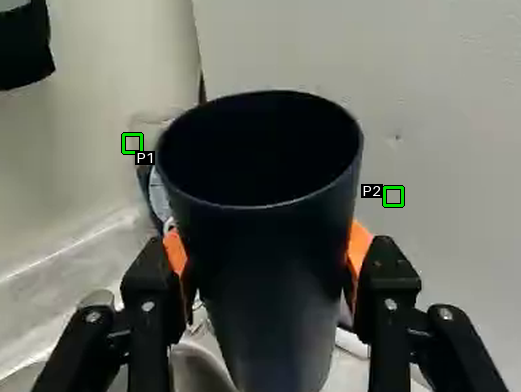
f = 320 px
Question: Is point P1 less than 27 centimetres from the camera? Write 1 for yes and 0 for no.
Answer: 0

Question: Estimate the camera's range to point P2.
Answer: ~28.0 centimetres

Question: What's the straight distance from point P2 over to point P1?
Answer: ~34.7 centimetres

